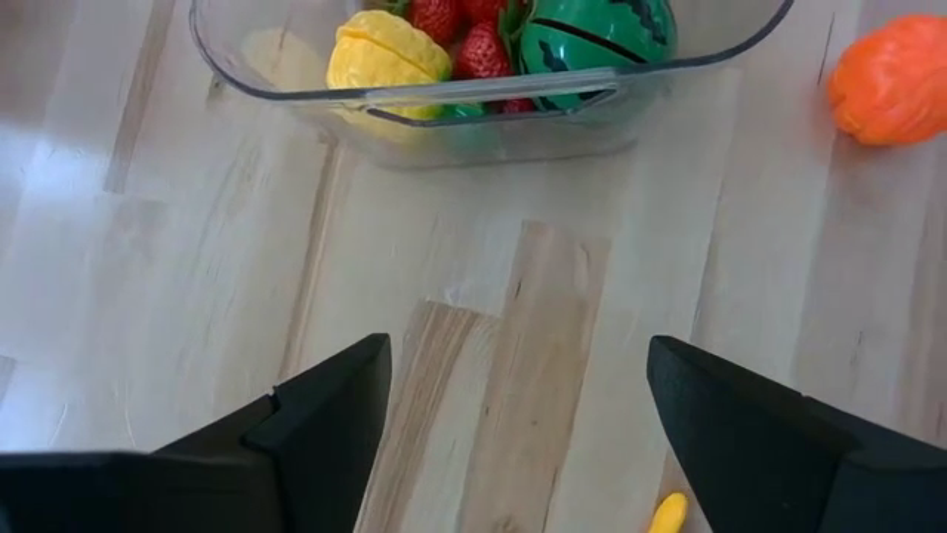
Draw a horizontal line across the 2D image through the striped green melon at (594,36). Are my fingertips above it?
no

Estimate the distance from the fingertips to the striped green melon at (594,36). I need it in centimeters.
12.6

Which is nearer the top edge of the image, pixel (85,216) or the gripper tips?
pixel (85,216)

